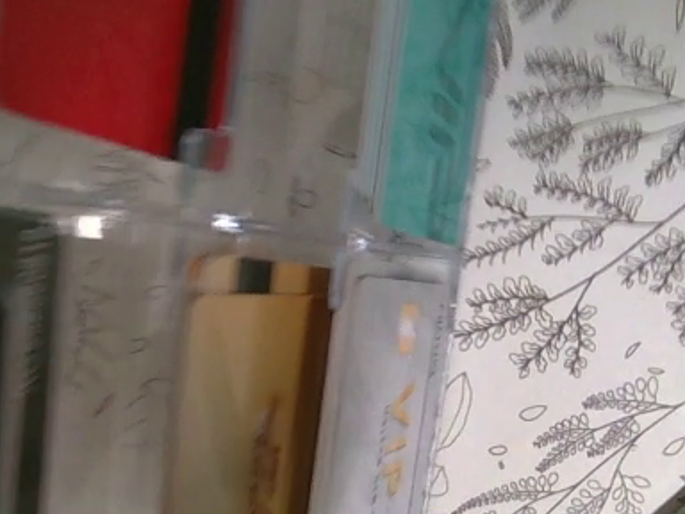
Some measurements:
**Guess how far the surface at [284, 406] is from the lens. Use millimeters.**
The surface at [284, 406] sits about 127 mm away.

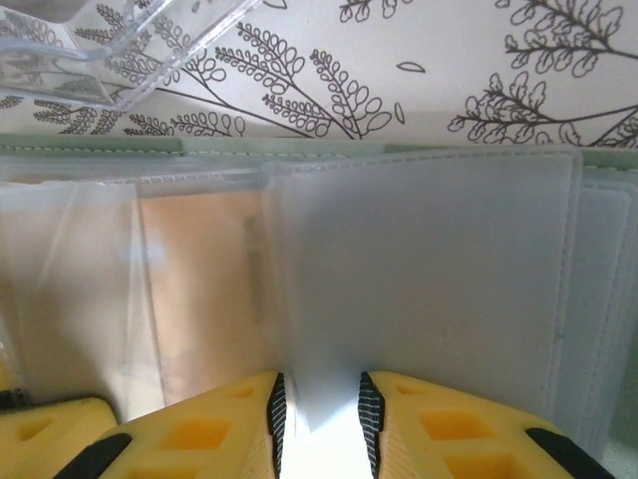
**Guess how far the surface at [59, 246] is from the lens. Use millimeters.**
The surface at [59, 246] sits about 90 mm away.

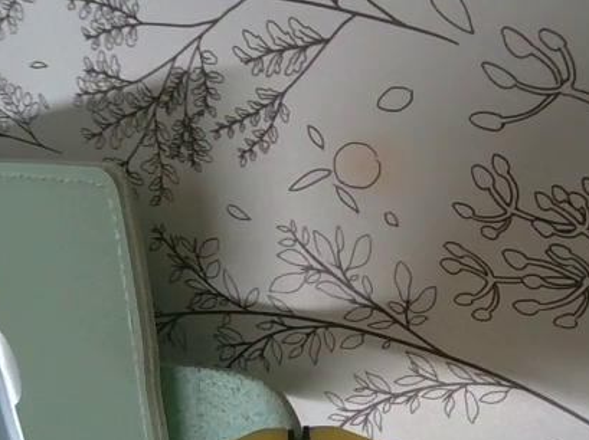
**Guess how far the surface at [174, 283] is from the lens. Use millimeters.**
The surface at [174, 283] sits about 129 mm away.

